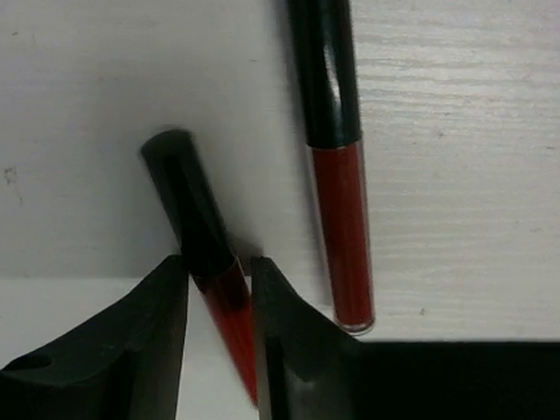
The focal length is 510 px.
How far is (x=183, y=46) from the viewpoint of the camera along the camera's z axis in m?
0.114

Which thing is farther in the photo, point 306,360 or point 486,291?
point 486,291

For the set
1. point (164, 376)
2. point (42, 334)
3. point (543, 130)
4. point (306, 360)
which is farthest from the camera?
point (42, 334)

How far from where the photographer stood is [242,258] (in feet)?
0.491

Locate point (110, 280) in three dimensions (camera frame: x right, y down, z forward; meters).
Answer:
(-0.051, 0.021, 0.149)

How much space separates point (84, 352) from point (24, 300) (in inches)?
3.49

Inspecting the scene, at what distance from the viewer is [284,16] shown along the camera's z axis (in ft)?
0.370

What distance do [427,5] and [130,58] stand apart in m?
0.067

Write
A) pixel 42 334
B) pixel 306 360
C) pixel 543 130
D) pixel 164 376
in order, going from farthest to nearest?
pixel 42 334, pixel 543 130, pixel 164 376, pixel 306 360

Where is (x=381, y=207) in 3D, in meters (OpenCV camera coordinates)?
(0.028, -0.001, 0.145)

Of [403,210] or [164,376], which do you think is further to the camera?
[403,210]

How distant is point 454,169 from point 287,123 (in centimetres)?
4.8

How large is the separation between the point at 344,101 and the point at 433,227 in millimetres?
56

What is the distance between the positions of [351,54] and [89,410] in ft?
0.283

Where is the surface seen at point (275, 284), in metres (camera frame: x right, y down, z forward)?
(-0.001, 0.017, 0.116)

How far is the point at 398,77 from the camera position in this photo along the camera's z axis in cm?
12.4

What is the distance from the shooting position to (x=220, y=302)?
14.4 centimetres

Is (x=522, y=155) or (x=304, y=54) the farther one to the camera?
(x=522, y=155)

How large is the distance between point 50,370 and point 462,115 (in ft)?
0.363

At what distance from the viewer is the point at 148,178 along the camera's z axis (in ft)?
0.430

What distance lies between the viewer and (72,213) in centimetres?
13.5

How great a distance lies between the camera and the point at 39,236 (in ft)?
0.452

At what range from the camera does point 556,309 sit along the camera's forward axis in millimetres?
176
